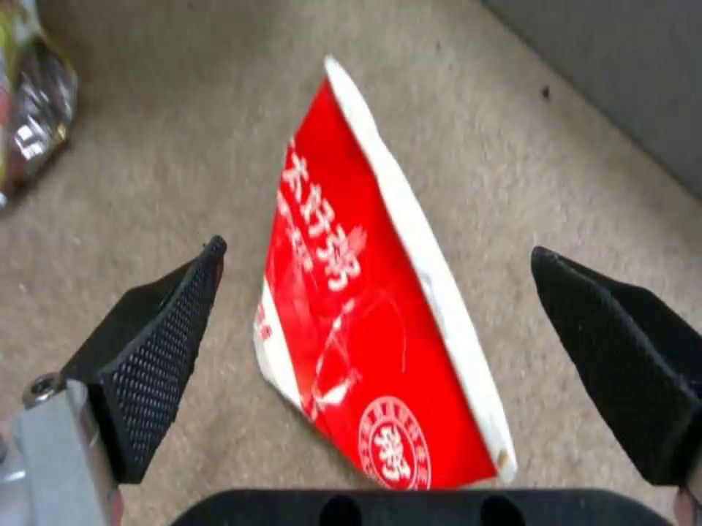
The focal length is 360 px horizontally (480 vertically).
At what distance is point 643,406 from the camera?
0.256ft

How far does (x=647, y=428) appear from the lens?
77mm

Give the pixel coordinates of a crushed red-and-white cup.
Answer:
(373,307)

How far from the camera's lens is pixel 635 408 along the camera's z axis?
0.081 m
